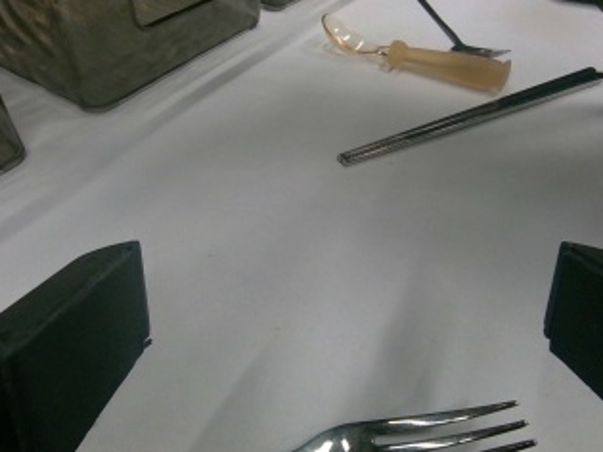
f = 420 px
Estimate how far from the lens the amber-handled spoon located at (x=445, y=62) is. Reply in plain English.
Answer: Roughly 26.7 centimetres.
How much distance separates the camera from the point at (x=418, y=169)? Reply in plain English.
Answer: I'd estimate 20.8 centimetres.
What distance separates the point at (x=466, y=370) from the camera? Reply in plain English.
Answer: 13.9 centimetres.
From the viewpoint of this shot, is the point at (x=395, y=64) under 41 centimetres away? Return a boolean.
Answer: true
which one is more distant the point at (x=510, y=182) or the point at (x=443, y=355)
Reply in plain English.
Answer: The point at (x=510, y=182) is further away.
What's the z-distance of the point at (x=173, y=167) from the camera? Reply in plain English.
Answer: I'd estimate 18.9 centimetres.
